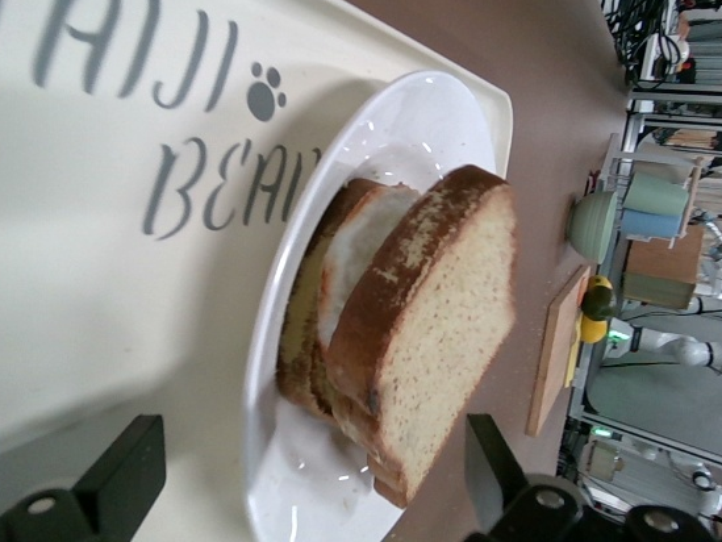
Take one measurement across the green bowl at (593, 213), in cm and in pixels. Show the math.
Actual size ≈ 10.1 cm
Edges: (585, 256), (595, 193)
Size in the image = √((595 − 585)² + (256 − 193)²) = 64 px
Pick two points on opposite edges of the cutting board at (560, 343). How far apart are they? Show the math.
Actual size ≈ 27.0 cm
Edges: (546, 418), (573, 275)
Size in the image = √((573 − 546)² + (418 − 275)²) = 146 px
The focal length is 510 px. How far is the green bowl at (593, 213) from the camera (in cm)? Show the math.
Distance = focal length × actual size / size in the image = 510 × 10.1 / 64 = 80.5 cm
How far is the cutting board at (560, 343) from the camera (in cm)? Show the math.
Distance = focal length × actual size / size in the image = 510 × 27.0 / 146 = 94.3 cm
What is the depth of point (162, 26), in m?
0.137
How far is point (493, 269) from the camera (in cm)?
21.1
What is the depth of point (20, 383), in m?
0.122
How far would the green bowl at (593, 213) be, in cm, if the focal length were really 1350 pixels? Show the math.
Distance = focal length × actual size / size in the image = 1350 × 10.1 / 64 = 213.0 cm
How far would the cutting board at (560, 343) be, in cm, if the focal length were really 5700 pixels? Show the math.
Distance = focal length × actual size / size in the image = 5700 × 27.0 / 146 = 1054.1 cm
